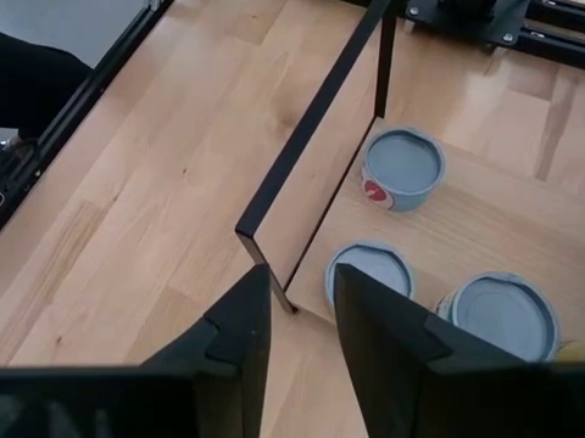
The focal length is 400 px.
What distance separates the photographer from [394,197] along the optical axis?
0.321 meters

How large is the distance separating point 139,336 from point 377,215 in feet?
0.773

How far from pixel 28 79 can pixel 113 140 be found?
0.409 meters

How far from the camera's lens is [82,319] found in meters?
0.346

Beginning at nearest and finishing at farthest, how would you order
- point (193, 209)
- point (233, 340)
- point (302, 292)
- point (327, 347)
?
point (233, 340) < point (302, 292) < point (327, 347) < point (193, 209)

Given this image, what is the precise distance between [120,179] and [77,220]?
0.060 meters

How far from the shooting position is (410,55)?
1.495 ft

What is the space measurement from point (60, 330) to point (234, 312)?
0.348 metres

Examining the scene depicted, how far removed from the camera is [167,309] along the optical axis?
1.147ft

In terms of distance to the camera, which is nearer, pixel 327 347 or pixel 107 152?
pixel 327 347

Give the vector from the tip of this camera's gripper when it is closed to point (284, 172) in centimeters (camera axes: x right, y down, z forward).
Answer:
(-0.8, -4.3, 9.2)

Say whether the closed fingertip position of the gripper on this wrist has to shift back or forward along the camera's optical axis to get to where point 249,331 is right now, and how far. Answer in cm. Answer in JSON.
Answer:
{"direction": "back", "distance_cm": 4.5}

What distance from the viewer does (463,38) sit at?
1.451 ft

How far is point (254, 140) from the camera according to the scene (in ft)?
1.365

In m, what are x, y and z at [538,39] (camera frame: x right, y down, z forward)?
(0.272, -0.200, 0.448)

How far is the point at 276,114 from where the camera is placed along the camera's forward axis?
1.404 ft

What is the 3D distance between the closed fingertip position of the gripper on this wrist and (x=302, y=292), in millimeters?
207

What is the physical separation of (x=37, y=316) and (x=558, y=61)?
23.93 inches

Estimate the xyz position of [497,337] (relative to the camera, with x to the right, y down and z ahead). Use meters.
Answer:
(0.126, 0.073, 0.248)

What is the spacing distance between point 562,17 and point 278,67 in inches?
13.29

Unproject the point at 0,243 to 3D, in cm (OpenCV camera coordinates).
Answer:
(-29.5, 2.5, 37.4)

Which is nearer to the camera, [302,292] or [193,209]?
[302,292]

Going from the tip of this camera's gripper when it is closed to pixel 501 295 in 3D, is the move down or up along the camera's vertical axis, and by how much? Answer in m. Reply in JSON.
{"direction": "down", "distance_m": 0.031}

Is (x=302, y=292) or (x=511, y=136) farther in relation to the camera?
(x=511, y=136)

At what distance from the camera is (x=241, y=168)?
404 mm

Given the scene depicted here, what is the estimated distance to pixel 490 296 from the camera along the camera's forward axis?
26.0 cm

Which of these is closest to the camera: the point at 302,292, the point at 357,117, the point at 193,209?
the point at 302,292
